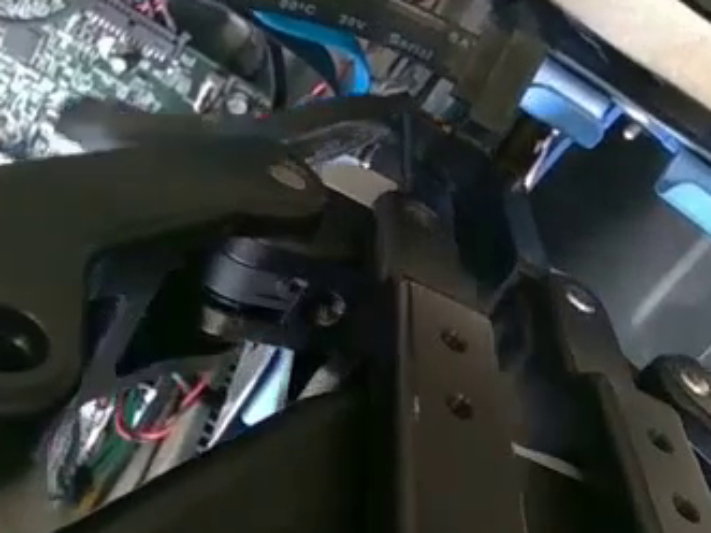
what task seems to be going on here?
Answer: it looks like the gripper is working on cables or parts inside an opened computer or similar electronic device.
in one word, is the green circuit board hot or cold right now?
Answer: unknown
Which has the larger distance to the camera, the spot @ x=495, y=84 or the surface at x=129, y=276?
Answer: the spot @ x=495, y=84
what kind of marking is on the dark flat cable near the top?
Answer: pale printed letters and numbers
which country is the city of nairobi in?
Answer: nairobi is in kenya.
